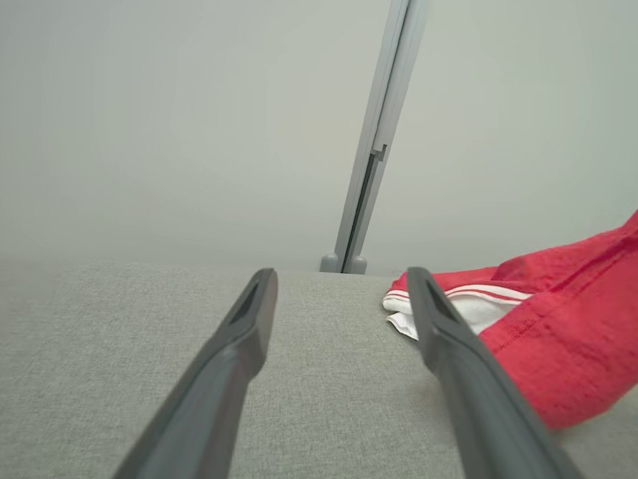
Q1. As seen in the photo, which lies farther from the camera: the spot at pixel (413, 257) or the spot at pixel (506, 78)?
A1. the spot at pixel (413, 257)

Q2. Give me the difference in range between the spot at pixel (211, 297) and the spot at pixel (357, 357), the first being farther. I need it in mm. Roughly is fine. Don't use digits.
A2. fifty-nine millimetres

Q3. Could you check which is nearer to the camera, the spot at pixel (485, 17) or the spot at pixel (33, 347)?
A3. the spot at pixel (33, 347)

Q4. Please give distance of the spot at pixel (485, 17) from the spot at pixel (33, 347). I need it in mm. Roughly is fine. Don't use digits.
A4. eight hundred four millimetres

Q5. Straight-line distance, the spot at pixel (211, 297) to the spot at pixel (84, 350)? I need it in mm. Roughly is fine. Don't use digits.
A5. one hundred thirteen millimetres

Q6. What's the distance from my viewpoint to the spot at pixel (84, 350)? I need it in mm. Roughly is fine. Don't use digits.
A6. two hundred forty-eight millimetres

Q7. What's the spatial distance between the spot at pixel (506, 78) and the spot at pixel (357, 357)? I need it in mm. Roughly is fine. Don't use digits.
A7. six hundred seventy-six millimetres

